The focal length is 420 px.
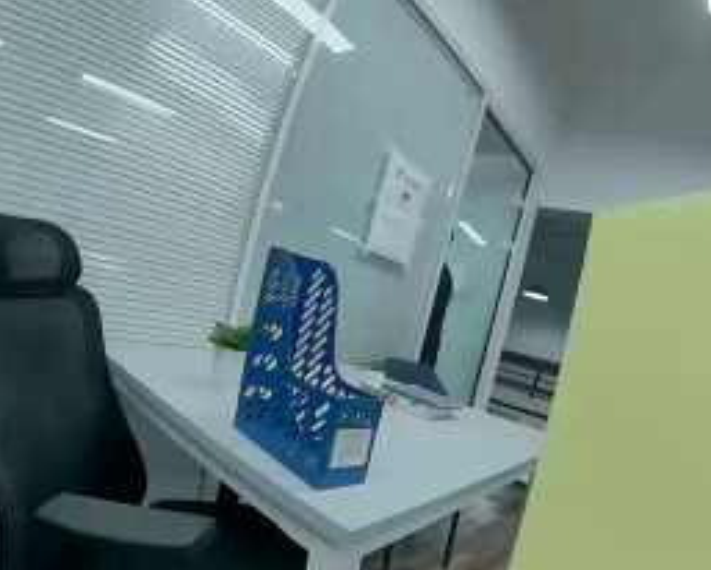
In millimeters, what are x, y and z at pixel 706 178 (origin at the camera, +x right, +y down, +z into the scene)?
(2307, -874, 2270)

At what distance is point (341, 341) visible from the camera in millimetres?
1776

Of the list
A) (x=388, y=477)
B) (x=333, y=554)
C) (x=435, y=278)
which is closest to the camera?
(x=333, y=554)

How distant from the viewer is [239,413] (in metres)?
0.670

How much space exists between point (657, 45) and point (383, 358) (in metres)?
3.079

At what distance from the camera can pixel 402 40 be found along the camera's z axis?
1.771 meters

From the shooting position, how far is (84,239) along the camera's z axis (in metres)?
1.050

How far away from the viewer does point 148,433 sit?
1.187 meters

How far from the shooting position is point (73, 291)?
3.164 feet

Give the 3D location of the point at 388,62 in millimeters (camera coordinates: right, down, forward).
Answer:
(107, -933, 1730)

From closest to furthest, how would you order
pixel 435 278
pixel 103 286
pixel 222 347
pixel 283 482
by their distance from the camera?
pixel 283 482
pixel 222 347
pixel 103 286
pixel 435 278

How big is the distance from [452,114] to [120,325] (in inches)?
69.53

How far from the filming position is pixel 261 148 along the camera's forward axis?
4.573 ft

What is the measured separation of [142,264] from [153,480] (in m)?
0.647

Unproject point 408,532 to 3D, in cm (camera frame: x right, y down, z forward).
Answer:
(6.1, 33.7, 50.3)

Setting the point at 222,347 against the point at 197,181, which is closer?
the point at 222,347

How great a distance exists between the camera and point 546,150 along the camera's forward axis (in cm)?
300.0

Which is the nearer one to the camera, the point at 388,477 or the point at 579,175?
the point at 388,477

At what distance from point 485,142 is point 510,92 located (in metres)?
0.370

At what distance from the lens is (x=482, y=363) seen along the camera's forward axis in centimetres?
292.7

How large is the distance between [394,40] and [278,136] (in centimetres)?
74.3

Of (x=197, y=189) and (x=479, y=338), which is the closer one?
(x=197, y=189)

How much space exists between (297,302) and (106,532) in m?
0.421
